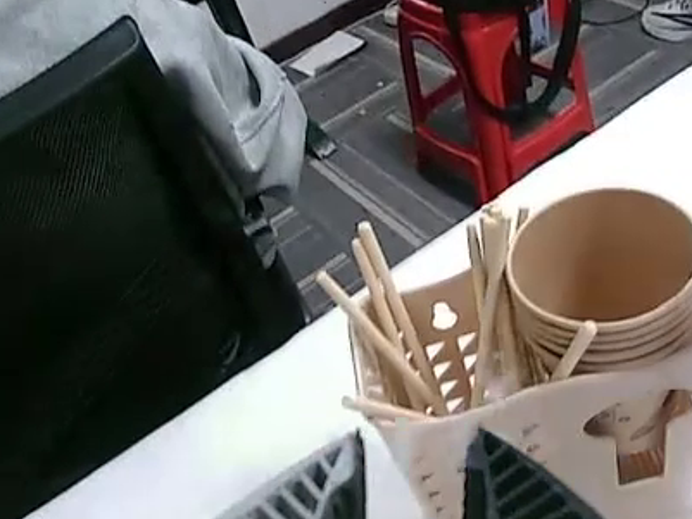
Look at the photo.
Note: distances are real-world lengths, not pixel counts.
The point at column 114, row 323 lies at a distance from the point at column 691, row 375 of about sixty-six centimetres.
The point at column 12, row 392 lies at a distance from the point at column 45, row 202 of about twenty-four centimetres.
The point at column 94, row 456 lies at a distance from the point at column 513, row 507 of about eighty-nine centimetres.
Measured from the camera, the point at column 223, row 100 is seventy-eight centimetres away.
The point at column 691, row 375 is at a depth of twenty-nine centimetres.
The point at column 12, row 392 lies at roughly eighty-two centimetres from the camera.
